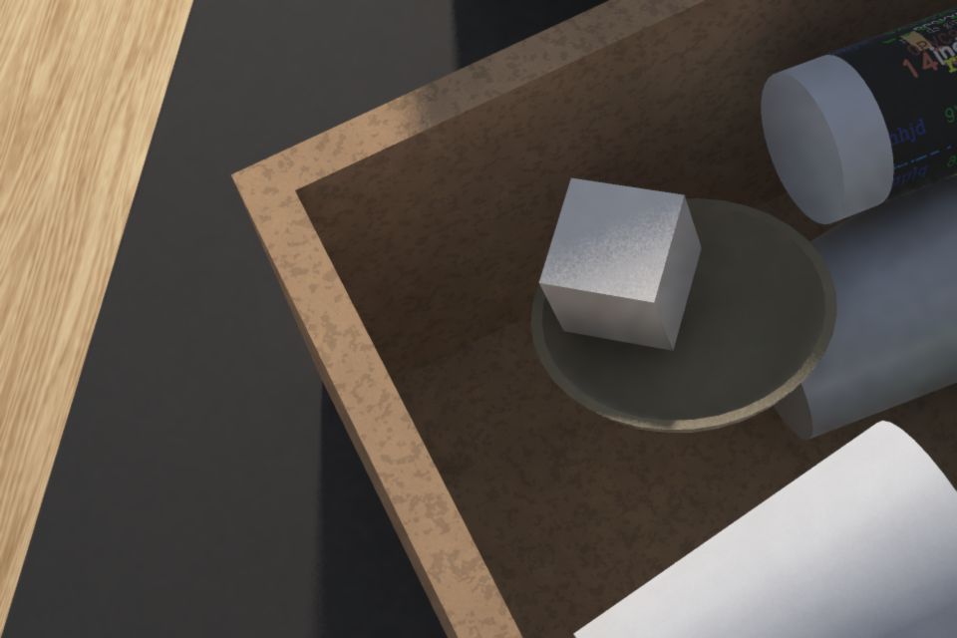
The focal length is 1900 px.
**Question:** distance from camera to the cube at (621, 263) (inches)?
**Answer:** 19.2 inches

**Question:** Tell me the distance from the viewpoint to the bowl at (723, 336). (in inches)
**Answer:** 20.5 inches

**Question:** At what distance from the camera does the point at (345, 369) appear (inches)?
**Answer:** 18.4 inches

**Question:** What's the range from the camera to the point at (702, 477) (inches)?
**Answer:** 22.3 inches

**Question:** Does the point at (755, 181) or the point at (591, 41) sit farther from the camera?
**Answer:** The point at (755, 181)

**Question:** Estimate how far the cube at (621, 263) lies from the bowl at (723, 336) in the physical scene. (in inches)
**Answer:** 1.9 inches

